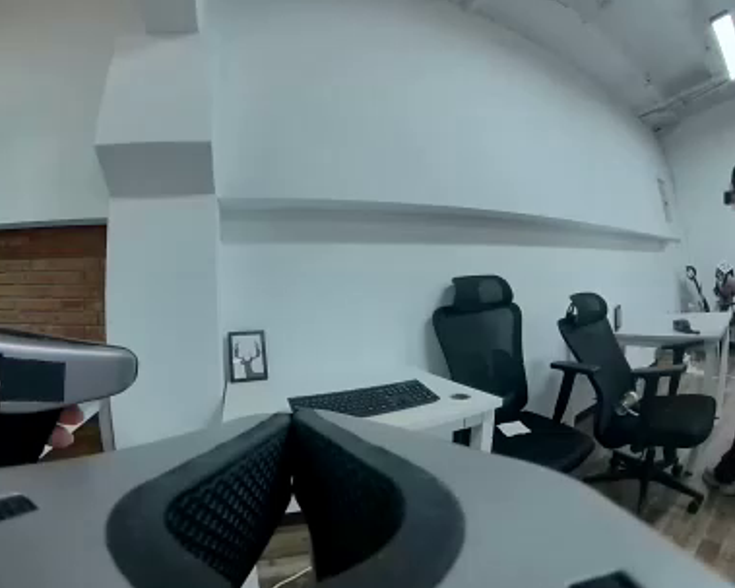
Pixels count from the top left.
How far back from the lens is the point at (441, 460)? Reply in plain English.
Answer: I'd say 3.1 in.
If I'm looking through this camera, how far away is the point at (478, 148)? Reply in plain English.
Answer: The point at (478, 148) sits about 58.8 in away.
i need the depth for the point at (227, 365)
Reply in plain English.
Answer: I'd say 40.9 in.
